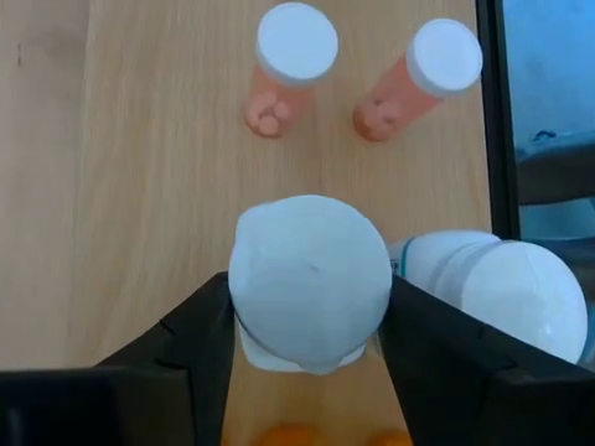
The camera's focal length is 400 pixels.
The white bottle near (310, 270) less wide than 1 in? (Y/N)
N
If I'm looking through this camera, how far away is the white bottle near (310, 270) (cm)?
9.1 cm
